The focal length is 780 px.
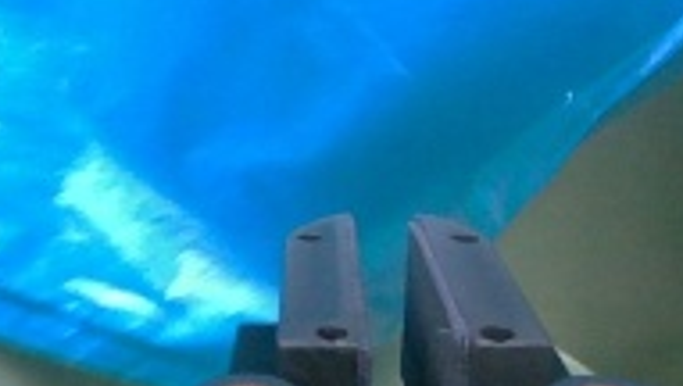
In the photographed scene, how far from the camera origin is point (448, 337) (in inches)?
3.21

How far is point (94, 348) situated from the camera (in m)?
0.14

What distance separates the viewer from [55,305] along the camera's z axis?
0.463ft

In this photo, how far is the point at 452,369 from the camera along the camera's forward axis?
0.08m

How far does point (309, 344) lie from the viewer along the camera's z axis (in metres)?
0.08

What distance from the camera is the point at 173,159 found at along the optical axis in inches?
6.14

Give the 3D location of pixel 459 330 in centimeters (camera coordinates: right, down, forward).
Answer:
(1.2, 1.4, 7.9)

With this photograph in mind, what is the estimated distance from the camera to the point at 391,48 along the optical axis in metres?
0.15

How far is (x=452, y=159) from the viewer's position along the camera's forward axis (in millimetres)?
157

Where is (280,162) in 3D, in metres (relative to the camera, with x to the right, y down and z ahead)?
(-0.012, -0.006, 0.156)

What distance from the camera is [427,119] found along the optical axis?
0.510ft

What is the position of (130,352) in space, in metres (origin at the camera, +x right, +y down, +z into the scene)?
(-0.040, 0.030, 0.144)
